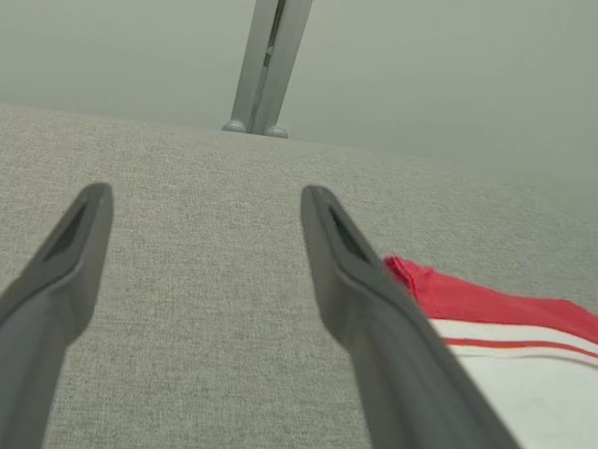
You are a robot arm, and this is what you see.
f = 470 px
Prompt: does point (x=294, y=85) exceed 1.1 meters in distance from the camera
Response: No

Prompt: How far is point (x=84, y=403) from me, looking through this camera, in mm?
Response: 181 millimeters

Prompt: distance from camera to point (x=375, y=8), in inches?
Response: 26.8 inches

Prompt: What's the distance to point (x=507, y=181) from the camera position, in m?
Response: 0.490 meters

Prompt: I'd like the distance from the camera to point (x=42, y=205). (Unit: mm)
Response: 256 millimeters

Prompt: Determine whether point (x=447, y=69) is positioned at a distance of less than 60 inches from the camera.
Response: Yes

